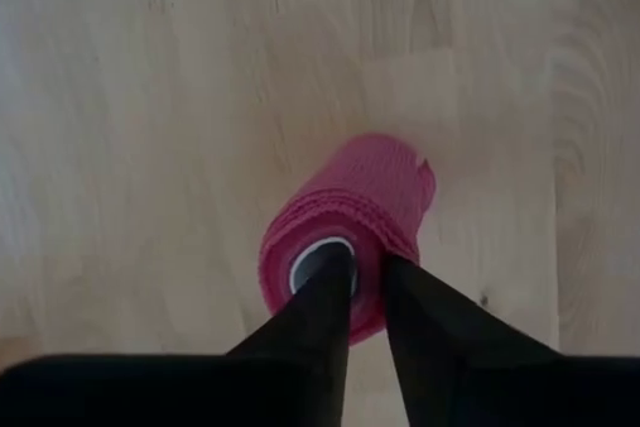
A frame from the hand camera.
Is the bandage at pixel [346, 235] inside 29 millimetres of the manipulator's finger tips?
yes
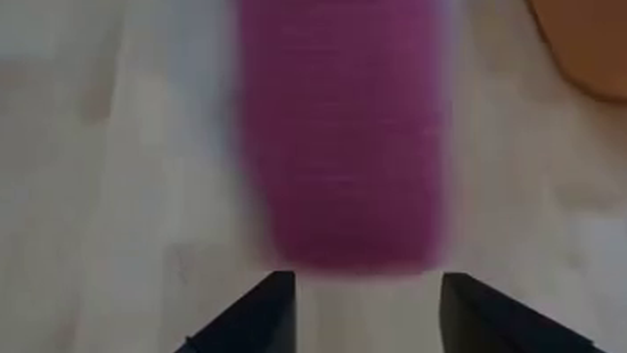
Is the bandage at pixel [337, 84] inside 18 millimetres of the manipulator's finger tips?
no
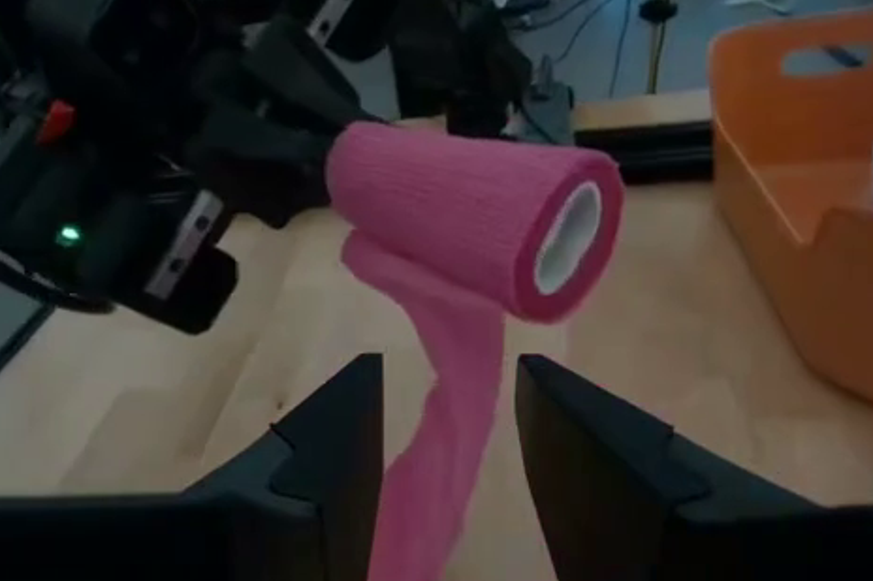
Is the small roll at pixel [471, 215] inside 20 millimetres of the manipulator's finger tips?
no
